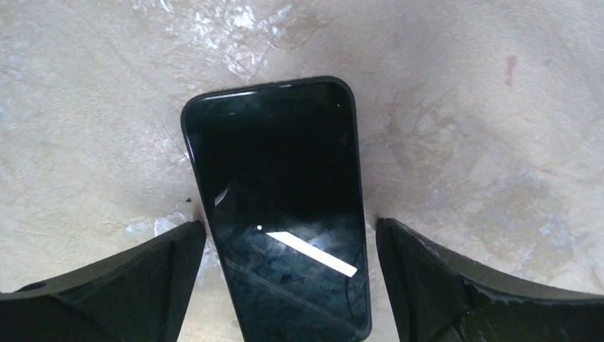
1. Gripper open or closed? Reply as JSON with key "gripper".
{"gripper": "open"}
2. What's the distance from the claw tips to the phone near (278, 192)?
roughly 1.9 centimeters
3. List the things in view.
phone, two gripper fingers, mottled pale surface
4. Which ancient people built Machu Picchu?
The Inca built Machu Picchu in the 15th century.
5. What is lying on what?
A black phone is lying on a mottled pale surface.
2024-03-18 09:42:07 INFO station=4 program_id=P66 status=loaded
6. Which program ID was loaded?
P66
